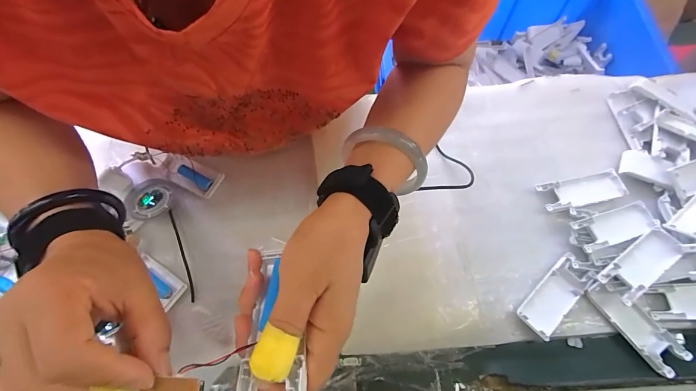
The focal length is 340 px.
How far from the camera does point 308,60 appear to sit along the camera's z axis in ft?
0.770

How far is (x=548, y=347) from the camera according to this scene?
1.245 ft

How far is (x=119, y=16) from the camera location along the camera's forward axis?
0.627 ft

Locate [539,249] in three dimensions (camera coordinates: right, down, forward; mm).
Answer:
(235, 66, 421)

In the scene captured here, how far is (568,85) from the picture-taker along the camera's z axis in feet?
1.687

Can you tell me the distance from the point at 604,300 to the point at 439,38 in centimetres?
35.9

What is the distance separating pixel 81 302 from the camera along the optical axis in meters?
0.171

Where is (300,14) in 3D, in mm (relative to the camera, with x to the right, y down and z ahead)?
(-29, -110, 208)

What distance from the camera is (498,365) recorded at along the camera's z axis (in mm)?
373

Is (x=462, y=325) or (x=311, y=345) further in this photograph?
(x=462, y=325)

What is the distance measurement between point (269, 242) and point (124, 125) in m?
0.214

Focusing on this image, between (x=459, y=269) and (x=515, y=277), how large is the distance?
0.220 feet

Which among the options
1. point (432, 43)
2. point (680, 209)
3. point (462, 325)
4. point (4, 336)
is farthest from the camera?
point (680, 209)

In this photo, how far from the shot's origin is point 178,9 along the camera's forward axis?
0.705ft

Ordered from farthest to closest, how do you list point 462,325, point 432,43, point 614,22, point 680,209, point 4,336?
1. point 614,22
2. point 680,209
3. point 462,325
4. point 432,43
5. point 4,336

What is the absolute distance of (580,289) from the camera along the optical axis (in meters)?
0.396

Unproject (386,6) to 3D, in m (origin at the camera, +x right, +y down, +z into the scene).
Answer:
(0.023, -0.110, 0.200)

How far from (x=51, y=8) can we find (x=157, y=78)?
61 mm

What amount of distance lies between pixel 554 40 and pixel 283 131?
2.734 feet

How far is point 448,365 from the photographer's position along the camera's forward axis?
1.231ft

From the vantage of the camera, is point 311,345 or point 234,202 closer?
point 311,345

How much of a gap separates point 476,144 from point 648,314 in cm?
27.6

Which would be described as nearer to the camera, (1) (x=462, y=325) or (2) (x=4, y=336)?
(2) (x=4, y=336)
